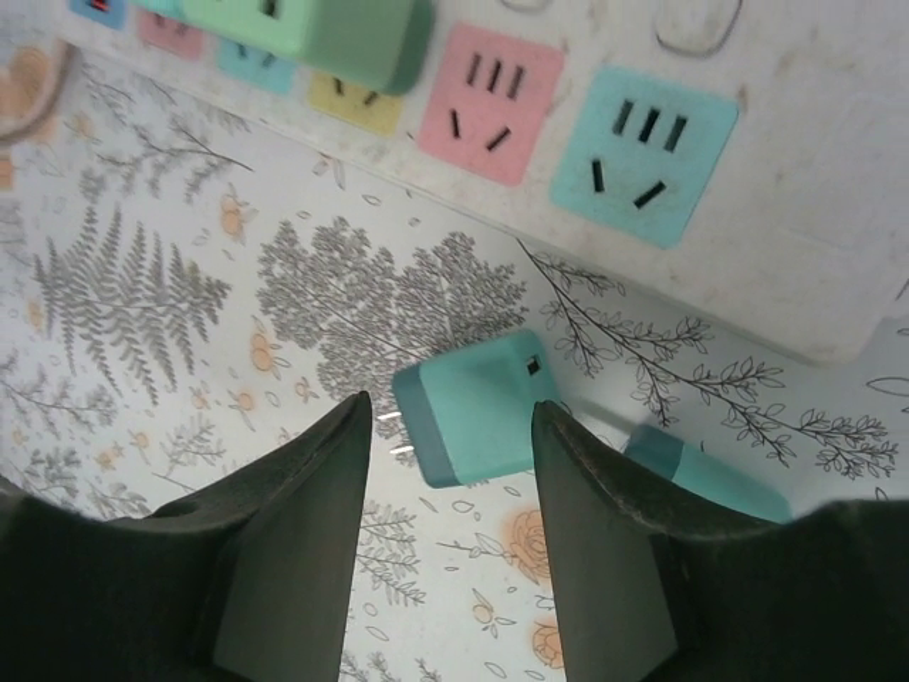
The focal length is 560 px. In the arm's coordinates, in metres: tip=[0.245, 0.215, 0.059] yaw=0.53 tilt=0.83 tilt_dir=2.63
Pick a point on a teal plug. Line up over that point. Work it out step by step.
Teal plug: pixel (476, 405)
Going straight down, the gripper lands at: (482, 394)
Offset right in the picture ~ -0.002 m
Offset up in the picture ~ -0.003 m
Picture right, in the arm's axes = (cos(yaw), sin(yaw)) = (cos(0.53), sin(0.53)) = (0.863, 0.506)
Picture up, in the arm's axes = (-sin(yaw), cos(yaw)) = (-0.506, 0.863)
Move = offset right * picture right + offset up * picture up = -0.002 * (0.863, 0.506) + (-0.003) * (-0.506, 0.863) = (0.000, -0.004) m
New position = tip + move = (0.245, 0.215) + (0.000, -0.004) = (0.245, 0.211) m
Distance to move = sqrt(0.000**2 + (-0.004)**2) = 0.004 m
Already lined up (within 0.02 m)? 0.004 < 0.02, so yes
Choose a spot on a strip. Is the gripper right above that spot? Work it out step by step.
Strip: pixel (794, 213)
Going straight down, the gripper lands at: (482, 394)
Offset right in the picture ~ 0.074 m
Offset up in the picture ~ 0.052 m
Picture right, in the arm's axes = (cos(yaw), sin(yaw)) = (cos(0.53), sin(0.53)) = (0.863, 0.506)
Picture up, in the arm's axes = (-sin(yaw), cos(yaw)) = (-0.506, 0.863)
Move = offset right * picture right + offset up * picture up = 0.074 * (0.863, 0.506) + 0.052 * (-0.506, 0.863) = (0.038, 0.082) m
New position = tip + move = (0.245, 0.215) + (0.038, 0.082) = (0.283, 0.297) m
Distance to move = sqrt(0.038**2 + 0.082**2) = 0.090 m
Lined up (within 0.02 m)? 0.090 >= 0.02, so no
